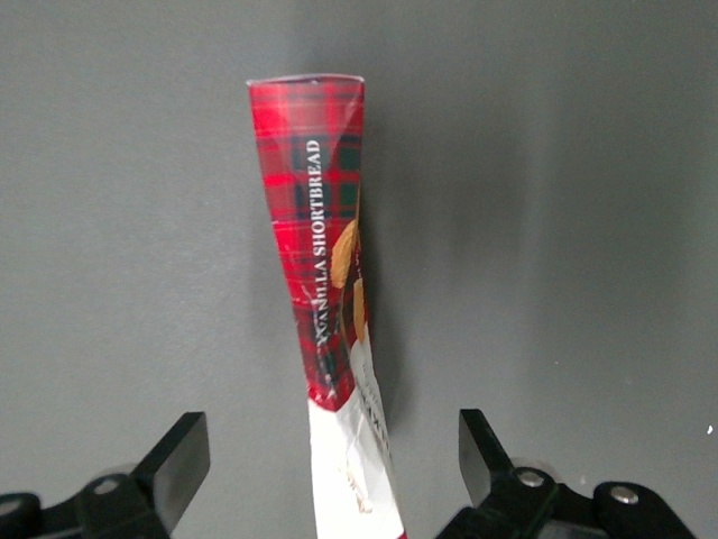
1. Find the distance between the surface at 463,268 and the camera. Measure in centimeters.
28 cm.
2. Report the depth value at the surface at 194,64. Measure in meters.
0.23 m.
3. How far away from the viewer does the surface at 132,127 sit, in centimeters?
24 cm.
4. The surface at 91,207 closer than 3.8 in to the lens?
No.
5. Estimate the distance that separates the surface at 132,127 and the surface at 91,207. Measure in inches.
2 in.
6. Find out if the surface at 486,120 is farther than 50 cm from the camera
No.
